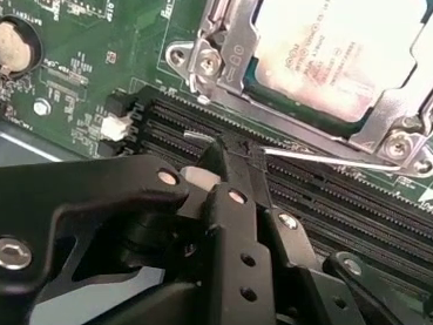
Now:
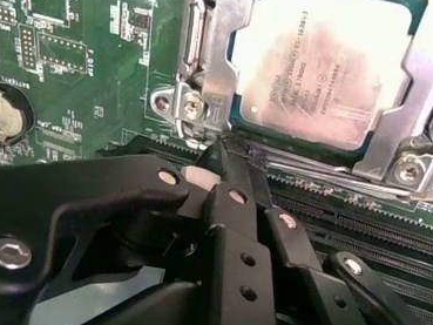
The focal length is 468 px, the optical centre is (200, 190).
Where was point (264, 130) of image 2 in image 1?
[273, 94]
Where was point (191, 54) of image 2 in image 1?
[217, 13]
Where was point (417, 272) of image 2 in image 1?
[387, 239]
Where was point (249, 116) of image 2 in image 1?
[262, 79]
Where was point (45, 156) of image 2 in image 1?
[46, 96]
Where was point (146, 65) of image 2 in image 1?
[167, 17]
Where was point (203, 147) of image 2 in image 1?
[210, 104]
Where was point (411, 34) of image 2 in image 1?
[423, 23]
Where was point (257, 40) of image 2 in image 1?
[283, 8]
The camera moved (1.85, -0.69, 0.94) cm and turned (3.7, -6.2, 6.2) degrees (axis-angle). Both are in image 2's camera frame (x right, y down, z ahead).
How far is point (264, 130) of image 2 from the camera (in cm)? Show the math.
Same point in image 1: (273, 94)
Lens distortion: small
With the camera's turn undone = (273, 94) rotated by (-3.7, 6.2, -6.2) degrees = (315, 113)
Shift in x = 315 - 264 = 51 px
Pixels from centre = 315 - 200 = 115 px
Depth = (focal length * move right - pixels from centre * move ahead) / shift = (468 * 1.85 - 115 * 0.94) / 51 = (865.8 - 108.1) / 51 = 757.7 / 51 = 14.9 cm
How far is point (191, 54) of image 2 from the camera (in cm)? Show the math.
Same point in image 1: (217, 13)
Lens distortion: small
With the camera's turn undone = (217, 13) rotated by (-3.7, 6.2, -6.2) degrees = (250, 42)
Shift in x = 250 - 191 = 59 px
Pixels from centre = 250 - 200 = 50 px
Depth = (focal length * move right - pixels from centre * move ahead) / shift = (468 * 1.85 - 50 * 0.94) / 59 = (865.8 - 47) / 59 = 818.8 / 59 = 13.9 cm
